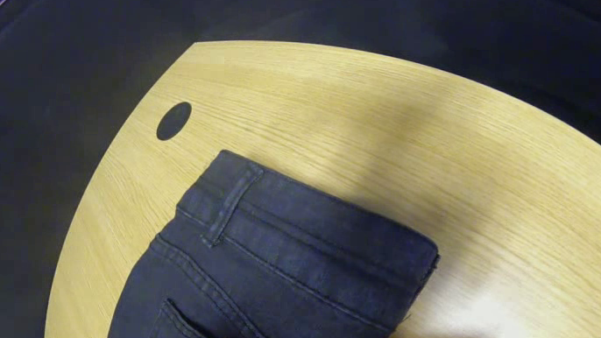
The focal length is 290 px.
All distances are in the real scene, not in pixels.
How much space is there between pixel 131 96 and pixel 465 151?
17.59 inches

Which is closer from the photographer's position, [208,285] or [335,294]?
[335,294]

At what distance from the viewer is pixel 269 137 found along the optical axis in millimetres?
230

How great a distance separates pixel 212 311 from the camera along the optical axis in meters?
0.150

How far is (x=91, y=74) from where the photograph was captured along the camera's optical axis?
0.304 metres

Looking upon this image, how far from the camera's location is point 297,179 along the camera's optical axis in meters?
0.198

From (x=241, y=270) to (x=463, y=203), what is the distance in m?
0.143

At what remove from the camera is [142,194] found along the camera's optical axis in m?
0.274

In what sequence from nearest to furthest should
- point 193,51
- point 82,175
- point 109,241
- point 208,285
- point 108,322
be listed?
point 208,285 → point 108,322 → point 109,241 → point 82,175 → point 193,51

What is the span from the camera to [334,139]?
7.98 inches

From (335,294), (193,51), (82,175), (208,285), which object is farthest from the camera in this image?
(193,51)

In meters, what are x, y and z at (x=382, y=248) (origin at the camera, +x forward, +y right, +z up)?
(0.139, 0.044, -0.046)

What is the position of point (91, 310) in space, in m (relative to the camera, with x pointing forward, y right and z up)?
(0.240, -0.272, -0.183)

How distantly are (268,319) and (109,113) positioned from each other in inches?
16.10

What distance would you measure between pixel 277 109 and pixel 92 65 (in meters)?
0.306

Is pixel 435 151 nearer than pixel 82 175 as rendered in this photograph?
Yes

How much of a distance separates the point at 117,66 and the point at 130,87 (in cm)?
4.8

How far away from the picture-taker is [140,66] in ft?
1.210

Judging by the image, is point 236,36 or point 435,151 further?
point 236,36

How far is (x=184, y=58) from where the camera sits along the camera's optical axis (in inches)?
16.03

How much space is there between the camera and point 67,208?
341 mm

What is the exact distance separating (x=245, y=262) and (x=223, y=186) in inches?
2.64

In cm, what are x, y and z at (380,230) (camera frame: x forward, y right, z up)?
(14.5, 4.4, -3.7)
